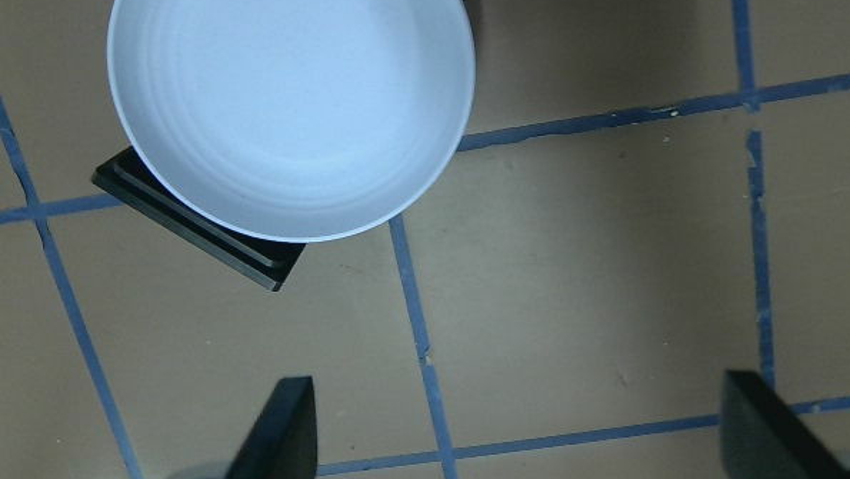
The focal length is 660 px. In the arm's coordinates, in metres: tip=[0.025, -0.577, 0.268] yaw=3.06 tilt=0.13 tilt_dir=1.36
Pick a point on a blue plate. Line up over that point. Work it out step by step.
Blue plate: pixel (293, 57)
Going straight down, the gripper lands at: (489, 138)
Offset right in the image ~ -0.118 m
Offset up in the image ~ 0.057 m
Image right, in the arm's axes = (cos(yaw), sin(yaw)) = (cos(3.06), sin(3.06)) = (-0.997, 0.082)
Image up, in the arm's axes = (-sin(yaw), cos(yaw)) = (-0.082, -0.997)
Move = offset right * image right + offset up * image up = -0.118 * (-0.997, 0.082) + 0.057 * (-0.082, -0.997) = (0.113, -0.067) m
Goal = tip + move = (0.025, -0.577) + (0.113, -0.067) = (0.138, -0.644) m
Length of the move = sqrt(0.113**2 + (-0.067)**2) = 0.131 m
Lined up already (within 0.02 m)? 0.131 >= 0.02, so no
